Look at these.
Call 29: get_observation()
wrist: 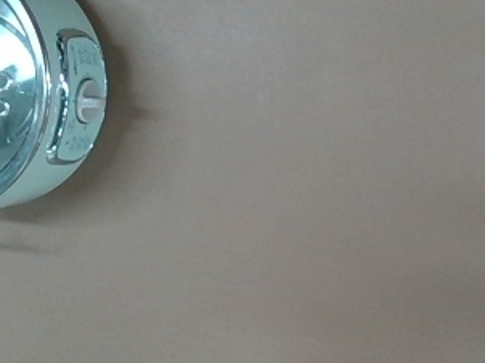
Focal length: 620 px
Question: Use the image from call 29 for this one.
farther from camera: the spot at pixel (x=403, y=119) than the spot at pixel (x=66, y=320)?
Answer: no

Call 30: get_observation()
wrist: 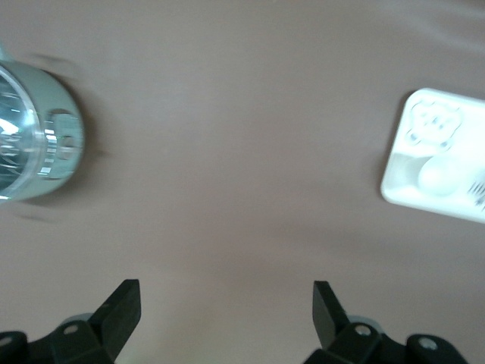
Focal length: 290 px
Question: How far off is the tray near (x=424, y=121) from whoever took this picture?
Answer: 561 millimetres

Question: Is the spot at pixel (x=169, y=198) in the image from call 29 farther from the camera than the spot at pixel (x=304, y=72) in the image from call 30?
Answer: yes

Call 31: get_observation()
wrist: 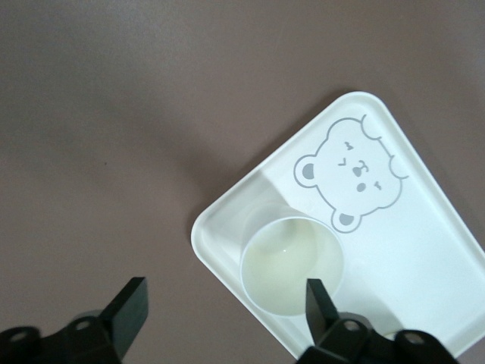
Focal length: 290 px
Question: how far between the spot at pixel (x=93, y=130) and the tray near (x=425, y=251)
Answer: 347 millimetres

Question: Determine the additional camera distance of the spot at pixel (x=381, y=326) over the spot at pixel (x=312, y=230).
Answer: 46 millimetres

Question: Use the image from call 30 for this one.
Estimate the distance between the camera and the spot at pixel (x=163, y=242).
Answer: 609 millimetres

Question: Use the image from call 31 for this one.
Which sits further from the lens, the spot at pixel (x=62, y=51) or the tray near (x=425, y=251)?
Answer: the tray near (x=425, y=251)

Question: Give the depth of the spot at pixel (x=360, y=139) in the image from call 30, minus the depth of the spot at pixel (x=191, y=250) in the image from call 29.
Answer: -109 millimetres

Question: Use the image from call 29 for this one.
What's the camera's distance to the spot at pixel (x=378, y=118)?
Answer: 626 millimetres

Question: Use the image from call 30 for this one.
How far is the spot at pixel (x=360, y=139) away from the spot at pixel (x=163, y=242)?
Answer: 448 millimetres

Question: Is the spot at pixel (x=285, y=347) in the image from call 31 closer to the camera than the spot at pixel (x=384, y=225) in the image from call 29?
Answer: yes

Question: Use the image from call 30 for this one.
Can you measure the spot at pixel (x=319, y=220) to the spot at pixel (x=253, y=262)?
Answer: 163 millimetres

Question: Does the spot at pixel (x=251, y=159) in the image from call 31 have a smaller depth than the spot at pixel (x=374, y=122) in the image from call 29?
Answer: yes

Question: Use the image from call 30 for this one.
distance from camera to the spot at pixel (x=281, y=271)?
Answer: 617 millimetres

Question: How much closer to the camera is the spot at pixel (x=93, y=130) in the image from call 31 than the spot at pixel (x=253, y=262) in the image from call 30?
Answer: 358 millimetres

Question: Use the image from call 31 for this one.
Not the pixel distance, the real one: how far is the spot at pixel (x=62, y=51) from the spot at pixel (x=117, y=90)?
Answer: 52 millimetres

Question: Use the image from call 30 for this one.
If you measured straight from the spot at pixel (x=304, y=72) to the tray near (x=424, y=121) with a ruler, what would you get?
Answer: 251 millimetres

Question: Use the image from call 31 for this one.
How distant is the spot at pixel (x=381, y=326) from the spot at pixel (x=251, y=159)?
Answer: 231 millimetres

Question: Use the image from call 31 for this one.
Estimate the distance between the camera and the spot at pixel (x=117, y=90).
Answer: 254 millimetres

